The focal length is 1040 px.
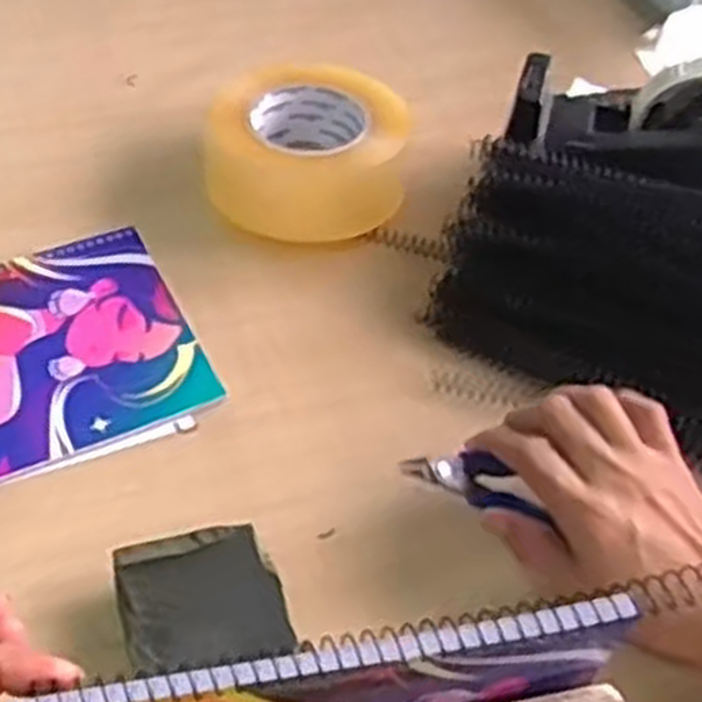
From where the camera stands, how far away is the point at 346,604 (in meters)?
0.50

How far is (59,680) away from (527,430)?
27.6cm

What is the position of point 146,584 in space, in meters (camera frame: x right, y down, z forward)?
(-0.093, 0.104, 0.480)

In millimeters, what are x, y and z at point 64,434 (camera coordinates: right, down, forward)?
(-153, 44, 552)

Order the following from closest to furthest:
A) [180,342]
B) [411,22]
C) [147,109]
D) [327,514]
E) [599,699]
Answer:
[599,699] → [327,514] → [180,342] → [147,109] → [411,22]

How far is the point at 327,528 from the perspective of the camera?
0.54 meters

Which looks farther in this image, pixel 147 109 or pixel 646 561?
pixel 147 109

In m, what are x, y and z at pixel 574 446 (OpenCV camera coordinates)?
(0.102, 0.043, 0.505)

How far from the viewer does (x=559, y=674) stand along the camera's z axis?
37.6 cm

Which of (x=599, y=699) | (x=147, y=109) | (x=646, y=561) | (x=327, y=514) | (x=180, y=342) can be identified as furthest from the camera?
(x=147, y=109)

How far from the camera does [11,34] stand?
2.560ft

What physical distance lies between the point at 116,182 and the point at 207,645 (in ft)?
1.08

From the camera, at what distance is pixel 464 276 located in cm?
63.9

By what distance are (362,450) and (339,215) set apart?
0.16m

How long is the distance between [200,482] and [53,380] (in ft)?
0.35

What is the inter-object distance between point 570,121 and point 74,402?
35.8 centimetres

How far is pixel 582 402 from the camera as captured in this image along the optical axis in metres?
0.51

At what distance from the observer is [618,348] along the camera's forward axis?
61.5 cm

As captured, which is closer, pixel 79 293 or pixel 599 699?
pixel 599 699

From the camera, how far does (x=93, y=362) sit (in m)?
0.58

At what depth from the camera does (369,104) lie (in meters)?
0.68

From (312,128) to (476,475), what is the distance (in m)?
0.29

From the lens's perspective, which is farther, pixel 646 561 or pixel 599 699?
pixel 646 561
